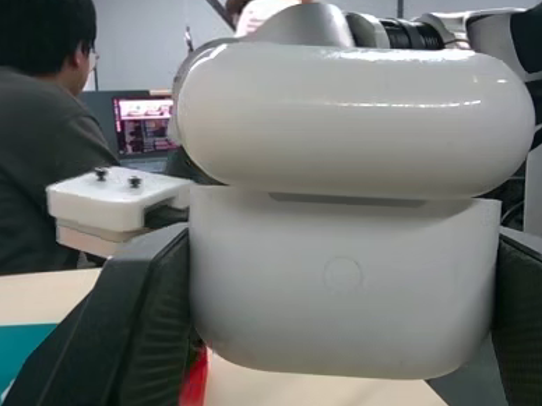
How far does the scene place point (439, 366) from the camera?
3.26 inches

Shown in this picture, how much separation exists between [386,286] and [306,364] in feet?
0.059

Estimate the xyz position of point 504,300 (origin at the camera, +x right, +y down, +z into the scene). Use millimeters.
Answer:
(37, 16, 86)

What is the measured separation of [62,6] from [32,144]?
239 millimetres

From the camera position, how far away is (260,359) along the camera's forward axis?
88mm

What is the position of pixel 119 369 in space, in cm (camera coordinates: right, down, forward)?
(-1.7, 1.9, 6.3)

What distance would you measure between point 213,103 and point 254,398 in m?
0.298

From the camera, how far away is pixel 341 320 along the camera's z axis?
83 millimetres

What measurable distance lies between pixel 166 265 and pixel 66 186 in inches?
7.77

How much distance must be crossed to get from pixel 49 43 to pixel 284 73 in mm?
964

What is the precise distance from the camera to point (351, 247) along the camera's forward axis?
0.273 feet

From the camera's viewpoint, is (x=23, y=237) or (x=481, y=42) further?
(x=23, y=237)

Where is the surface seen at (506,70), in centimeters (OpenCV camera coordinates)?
(3.4, -2.0, 7.9)

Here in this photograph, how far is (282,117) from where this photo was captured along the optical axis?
0.076m

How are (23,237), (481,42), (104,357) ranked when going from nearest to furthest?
(104,357) → (481,42) → (23,237)

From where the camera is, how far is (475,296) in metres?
0.083

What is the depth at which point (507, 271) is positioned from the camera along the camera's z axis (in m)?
0.086

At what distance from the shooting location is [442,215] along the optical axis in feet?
0.268

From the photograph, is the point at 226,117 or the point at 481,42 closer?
the point at 226,117

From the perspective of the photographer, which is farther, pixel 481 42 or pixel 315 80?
pixel 481 42

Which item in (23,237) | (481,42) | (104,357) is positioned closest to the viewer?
(104,357)

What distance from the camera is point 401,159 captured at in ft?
0.246
